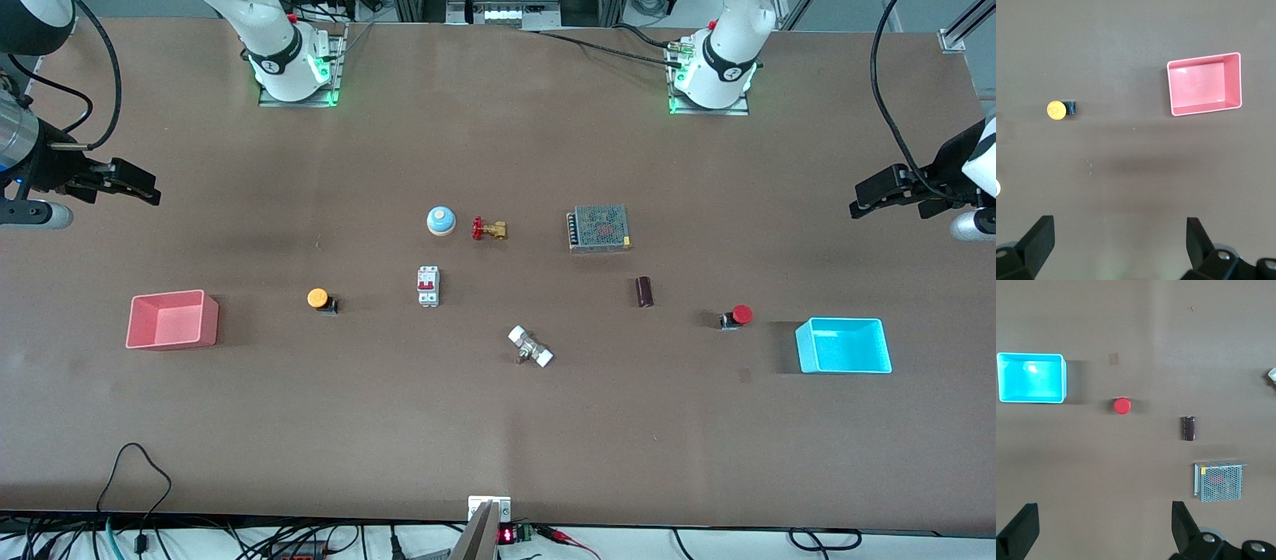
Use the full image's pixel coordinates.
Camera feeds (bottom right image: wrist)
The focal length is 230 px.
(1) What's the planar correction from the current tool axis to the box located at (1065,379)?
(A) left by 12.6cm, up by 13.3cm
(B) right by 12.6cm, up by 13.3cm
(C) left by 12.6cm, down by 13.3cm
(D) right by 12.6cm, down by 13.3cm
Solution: A
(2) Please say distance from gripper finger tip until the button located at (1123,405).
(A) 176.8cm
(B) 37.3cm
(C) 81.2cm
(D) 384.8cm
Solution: B
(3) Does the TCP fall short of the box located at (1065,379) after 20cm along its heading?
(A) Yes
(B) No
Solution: A
